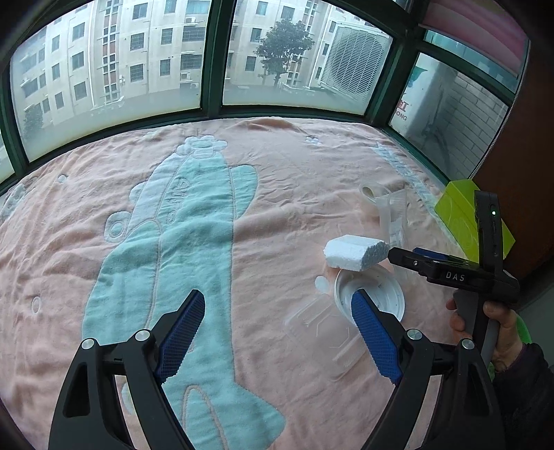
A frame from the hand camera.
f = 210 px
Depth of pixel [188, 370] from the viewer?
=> 6.1 in
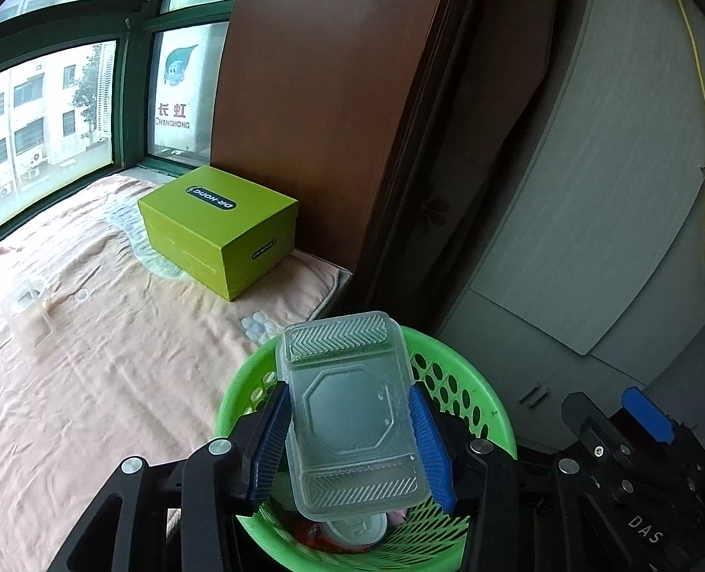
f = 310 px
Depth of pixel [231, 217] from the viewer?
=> 14.0 in
